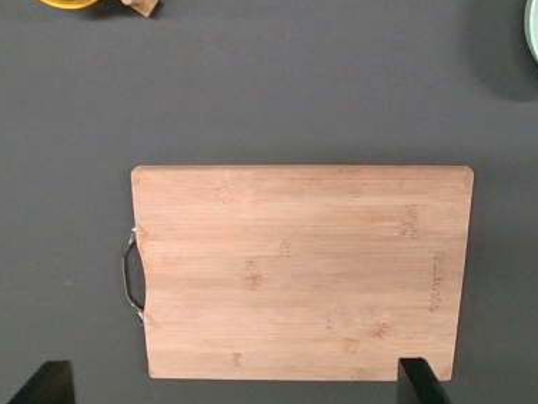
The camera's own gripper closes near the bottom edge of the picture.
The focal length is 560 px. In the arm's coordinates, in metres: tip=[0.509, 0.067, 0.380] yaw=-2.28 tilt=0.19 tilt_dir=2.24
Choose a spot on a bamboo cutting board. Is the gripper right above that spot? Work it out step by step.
Bamboo cutting board: pixel (301, 270)
Spot straight below the gripper: (276, 141)
Gap right in the picture ≈ 0.024 m
Gap up in the picture ≈ -0.132 m
Picture right, in the arm's axes = (cos(yaw), sin(yaw)) = (cos(-2.28), sin(-2.28)) = (-0.651, -0.759)
Picture up, in the arm's axes = (-sin(yaw), cos(yaw)) = (0.759, -0.651)
Move = gap right × picture right + gap up × picture up = 0.024 × (-0.651, -0.759) + (-0.132) × (0.759, -0.651) = (-0.116, 0.068) m
New position = tip + move = (0.509, 0.067) + (-0.116, 0.068) = (0.393, 0.135) m
Distance to move = √((-0.116)² + 0.068²) = 0.134 m
Lined up (within 0.02 m)? 0.134 ≥ 0.02, so no
